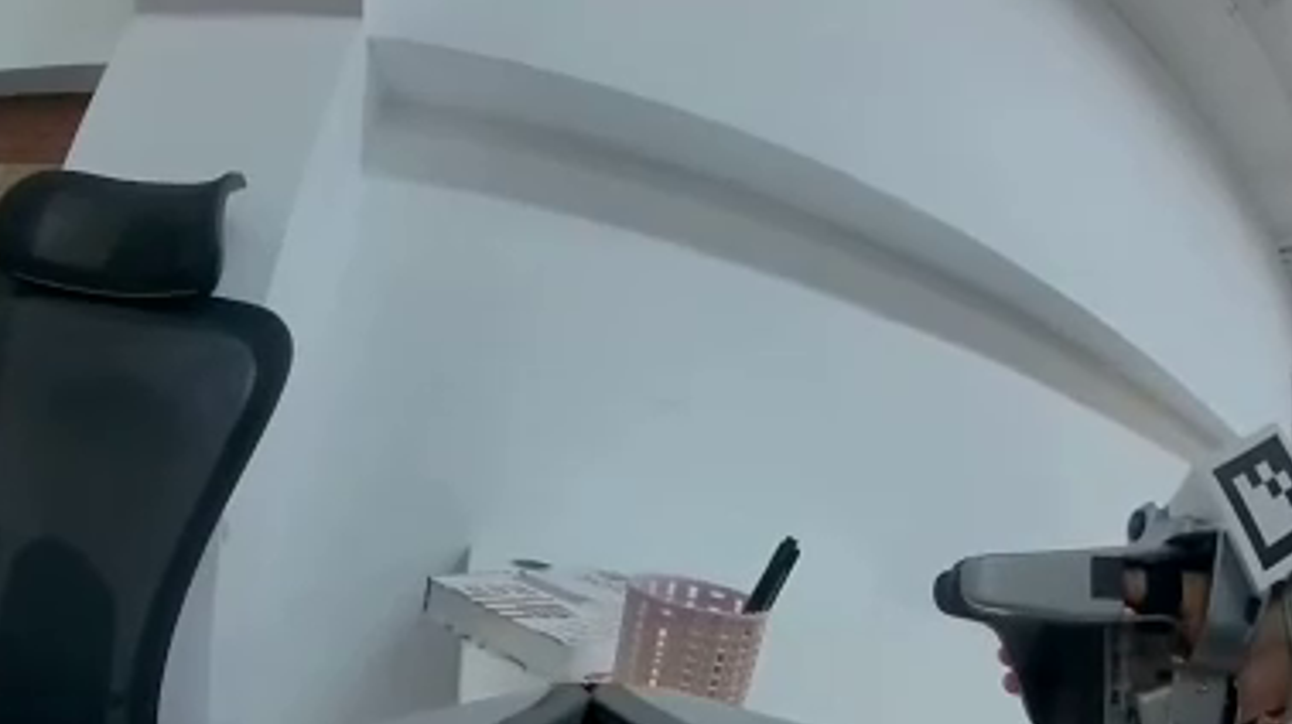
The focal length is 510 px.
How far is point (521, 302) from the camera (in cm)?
82.8
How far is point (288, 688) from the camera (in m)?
0.724
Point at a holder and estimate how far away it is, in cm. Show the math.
Location: (692, 640)
Endpoints: (623, 625), (758, 650)
Size in pixels = sqrt((758 - 623)^2 + (650 - 625)^2) = 137 px
Physical size: about 7.5 cm
Distance = focal length * physical size / size in pixels = 510 * 7.5 / 137 = 27.9 cm
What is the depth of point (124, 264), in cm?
43.4
